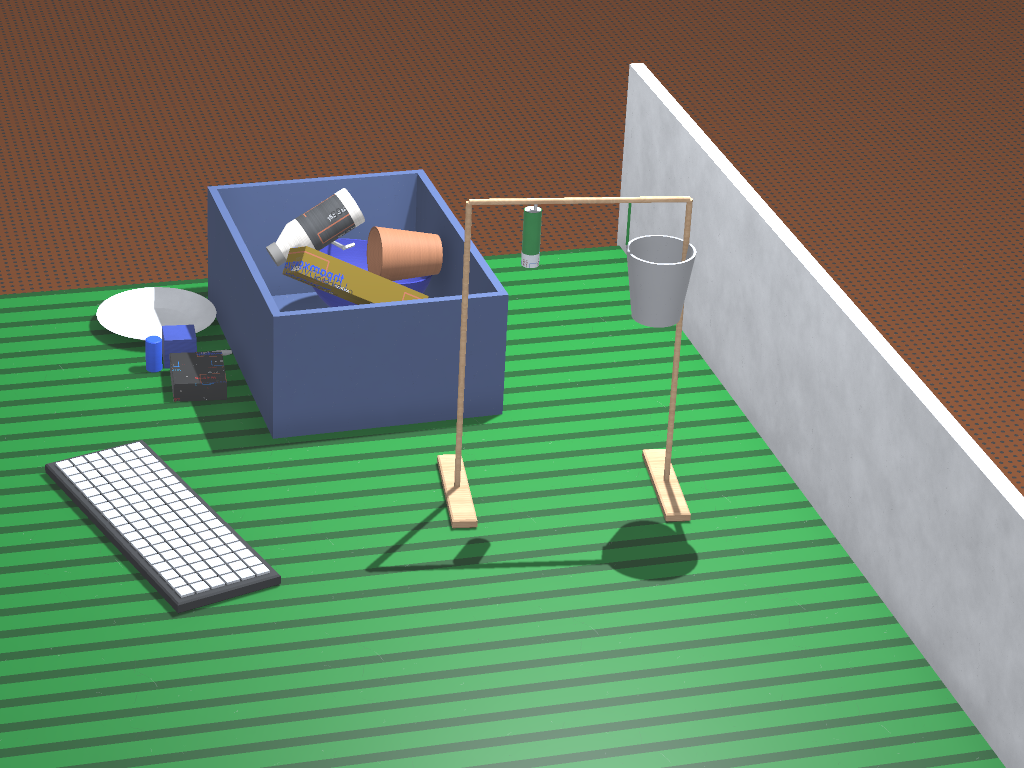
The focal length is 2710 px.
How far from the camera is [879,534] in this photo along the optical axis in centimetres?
310.4

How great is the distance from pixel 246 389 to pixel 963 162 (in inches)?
110.15

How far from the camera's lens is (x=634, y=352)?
3.639 m

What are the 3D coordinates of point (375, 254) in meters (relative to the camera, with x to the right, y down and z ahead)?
(-0.182, -0.173, 3.621)

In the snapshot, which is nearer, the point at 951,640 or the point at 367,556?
the point at 951,640

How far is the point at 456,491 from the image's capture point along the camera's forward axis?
3265 millimetres

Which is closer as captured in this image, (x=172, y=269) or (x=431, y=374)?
(x=431, y=374)

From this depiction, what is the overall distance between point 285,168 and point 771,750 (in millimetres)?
3082

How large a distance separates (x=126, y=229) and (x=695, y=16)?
1840 millimetres

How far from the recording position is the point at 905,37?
21.615 ft

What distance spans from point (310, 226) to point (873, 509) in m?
0.885

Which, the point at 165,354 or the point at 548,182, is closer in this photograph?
the point at 165,354

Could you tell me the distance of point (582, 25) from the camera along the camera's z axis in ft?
21.517

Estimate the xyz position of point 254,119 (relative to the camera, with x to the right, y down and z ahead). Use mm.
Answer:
(-564, -579, 5941)

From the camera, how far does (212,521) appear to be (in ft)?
10.393

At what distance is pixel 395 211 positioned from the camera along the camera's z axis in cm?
373.0

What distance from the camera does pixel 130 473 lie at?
3258mm
